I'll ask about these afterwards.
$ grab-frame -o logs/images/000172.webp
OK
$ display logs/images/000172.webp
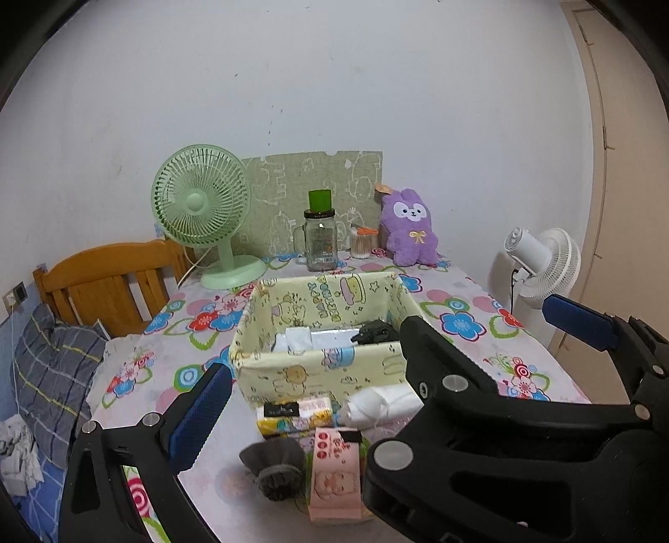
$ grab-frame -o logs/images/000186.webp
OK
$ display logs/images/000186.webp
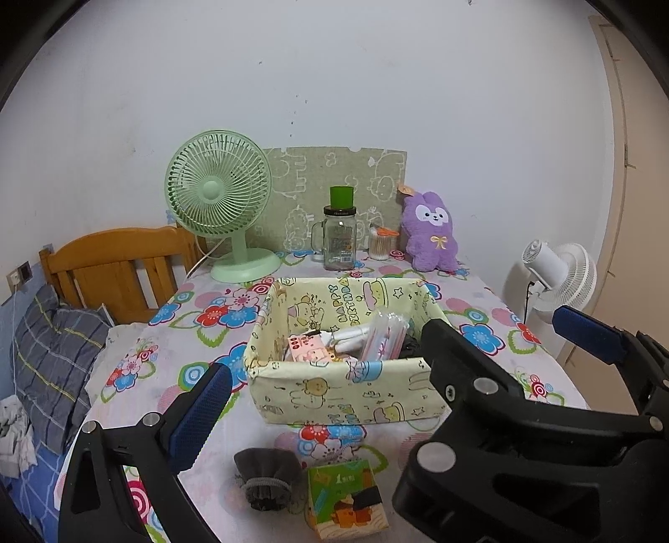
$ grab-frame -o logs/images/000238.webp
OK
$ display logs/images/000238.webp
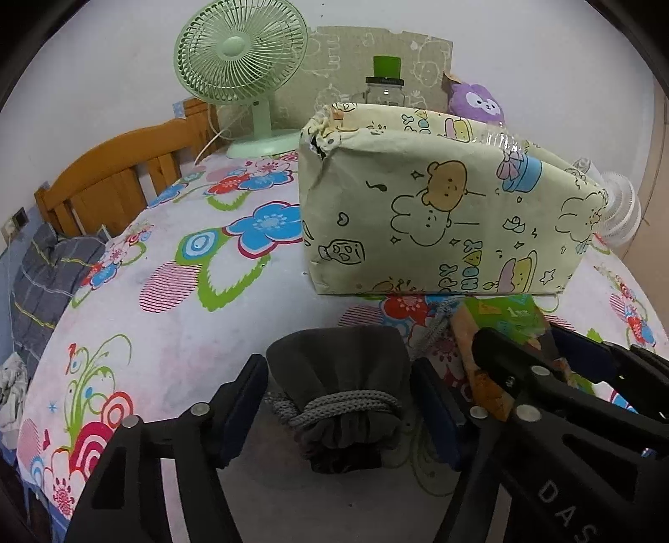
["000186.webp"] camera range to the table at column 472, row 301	47.2cm
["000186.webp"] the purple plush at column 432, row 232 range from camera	57.5cm
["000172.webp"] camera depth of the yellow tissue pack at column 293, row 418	21.2cm
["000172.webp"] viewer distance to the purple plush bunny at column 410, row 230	60.3cm
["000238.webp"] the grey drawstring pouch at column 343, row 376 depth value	8.6cm
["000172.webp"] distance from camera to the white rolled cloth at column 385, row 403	20.0cm
